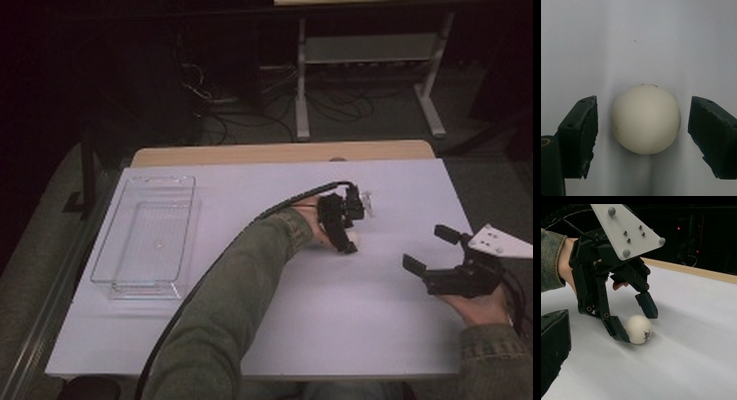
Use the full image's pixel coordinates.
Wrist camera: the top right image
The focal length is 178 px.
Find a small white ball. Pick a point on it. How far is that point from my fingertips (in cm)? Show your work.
Where the fingertips would meet: pixel (643, 109), depth ≈ 11.4 cm
Small white ball: pixel (645, 119), depth ≈ 8.7 cm
Ahead = object depth - fingertip depth = 8.7 - 11.4 = -2.7 cm
Right of the fingertips ≈ -0.1 cm
Down from the fingertips ≈ 0.3 cm
Straight-line distance = √(ahead² + right² + down²) = √((-2.7)² + (-0.1)² + 0.3²) = 2.7 cm
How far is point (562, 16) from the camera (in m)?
0.139
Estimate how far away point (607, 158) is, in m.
0.124
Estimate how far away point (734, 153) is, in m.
0.067
